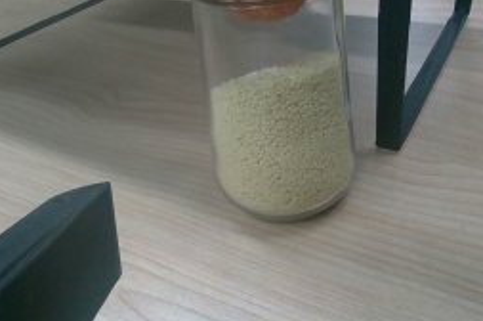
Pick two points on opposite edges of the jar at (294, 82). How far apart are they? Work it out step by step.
True span ≈ 5.2 cm
Opposite edges: (209, 94), (346, 76)
Apparent span = √((346 − 209)² + (94 − 76)²) = 138 px
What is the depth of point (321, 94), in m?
0.150
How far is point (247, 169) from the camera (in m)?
0.168
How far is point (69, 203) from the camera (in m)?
0.082
